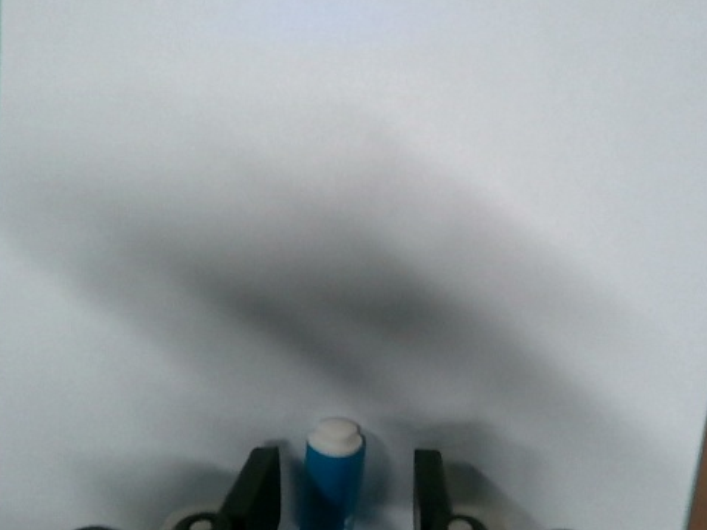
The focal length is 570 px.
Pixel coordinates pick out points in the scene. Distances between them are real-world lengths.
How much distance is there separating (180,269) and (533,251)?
0.10m

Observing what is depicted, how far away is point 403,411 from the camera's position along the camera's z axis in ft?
0.54

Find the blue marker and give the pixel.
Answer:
(332,511)

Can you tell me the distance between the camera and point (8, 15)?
15.8 cm

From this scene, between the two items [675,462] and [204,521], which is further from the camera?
[675,462]

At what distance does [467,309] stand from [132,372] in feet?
0.32

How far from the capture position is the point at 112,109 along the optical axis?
0.522 feet

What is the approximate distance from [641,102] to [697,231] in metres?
0.04

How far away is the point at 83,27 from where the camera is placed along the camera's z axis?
15.7cm

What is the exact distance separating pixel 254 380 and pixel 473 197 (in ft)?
0.27

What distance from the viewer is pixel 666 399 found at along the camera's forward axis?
16.2 cm

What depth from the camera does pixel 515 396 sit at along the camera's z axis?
0.16 meters

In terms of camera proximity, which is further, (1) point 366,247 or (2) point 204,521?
(1) point 366,247

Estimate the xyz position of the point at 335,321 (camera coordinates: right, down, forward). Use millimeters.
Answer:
(-5, 16, 163)

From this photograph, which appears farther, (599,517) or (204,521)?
(599,517)

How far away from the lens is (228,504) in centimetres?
12.9

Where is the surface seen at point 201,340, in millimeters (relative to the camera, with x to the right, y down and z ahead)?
(-43, 22, 165)

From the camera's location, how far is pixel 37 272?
16.5 cm
